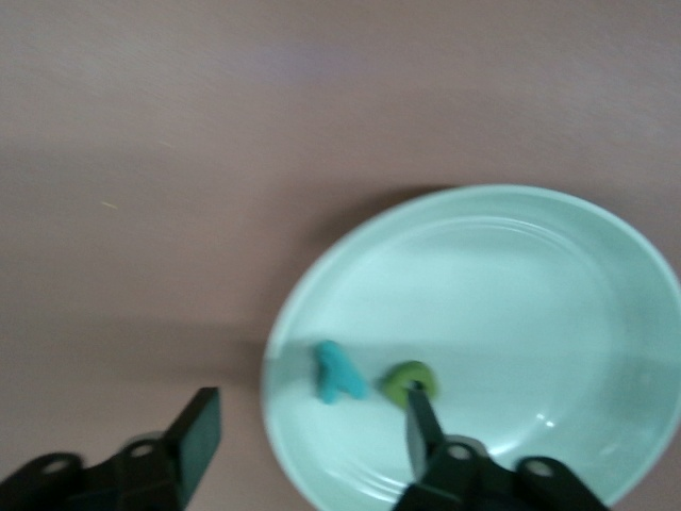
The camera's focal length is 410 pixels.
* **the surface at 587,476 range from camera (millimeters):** 217
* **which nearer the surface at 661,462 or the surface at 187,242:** surface at 187,242
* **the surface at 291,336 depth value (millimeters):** 188
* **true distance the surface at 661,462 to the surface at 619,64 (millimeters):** 221
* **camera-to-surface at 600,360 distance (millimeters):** 205
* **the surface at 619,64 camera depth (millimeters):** 176
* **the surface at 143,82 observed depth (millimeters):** 173
